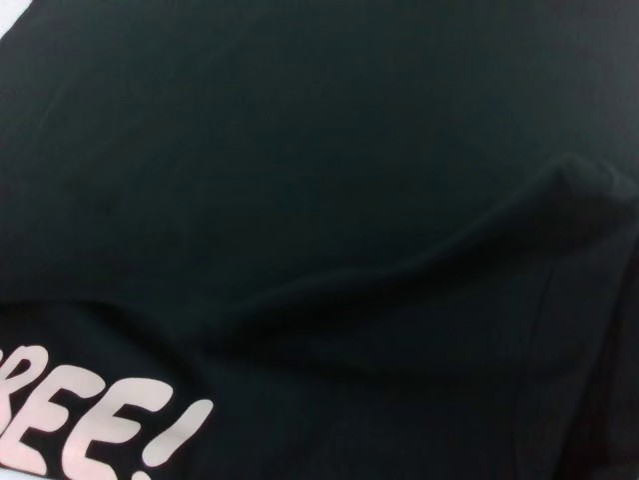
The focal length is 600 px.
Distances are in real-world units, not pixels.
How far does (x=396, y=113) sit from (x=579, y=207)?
11.8 cm

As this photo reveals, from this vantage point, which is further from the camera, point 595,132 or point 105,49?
point 105,49

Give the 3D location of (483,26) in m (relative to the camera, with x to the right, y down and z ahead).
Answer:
(0.093, -0.127, 0.360)

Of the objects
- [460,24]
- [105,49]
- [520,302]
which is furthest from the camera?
[105,49]

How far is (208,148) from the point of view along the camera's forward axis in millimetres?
377

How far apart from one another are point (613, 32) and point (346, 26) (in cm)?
16.4

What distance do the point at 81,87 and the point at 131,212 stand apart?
165 millimetres

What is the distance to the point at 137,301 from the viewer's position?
1.047 ft

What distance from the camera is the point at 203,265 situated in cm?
31.9

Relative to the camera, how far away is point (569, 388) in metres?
0.222

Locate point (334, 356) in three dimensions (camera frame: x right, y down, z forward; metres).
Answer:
(0.004, 0.050, 0.261)

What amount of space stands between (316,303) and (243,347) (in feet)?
0.129

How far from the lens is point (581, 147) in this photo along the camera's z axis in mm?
283

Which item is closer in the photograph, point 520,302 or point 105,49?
point 520,302

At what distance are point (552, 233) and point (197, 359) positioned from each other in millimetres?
170

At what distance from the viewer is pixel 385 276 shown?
275 millimetres

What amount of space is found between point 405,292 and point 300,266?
57mm

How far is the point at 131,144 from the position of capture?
15.97 inches

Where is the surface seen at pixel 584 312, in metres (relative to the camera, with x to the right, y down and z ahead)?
(0.101, 0.028, 0.237)

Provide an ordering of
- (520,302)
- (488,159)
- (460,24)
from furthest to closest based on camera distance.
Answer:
(460,24), (488,159), (520,302)

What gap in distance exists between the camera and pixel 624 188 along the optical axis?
10.37 inches

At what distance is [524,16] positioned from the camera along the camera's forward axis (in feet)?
1.156
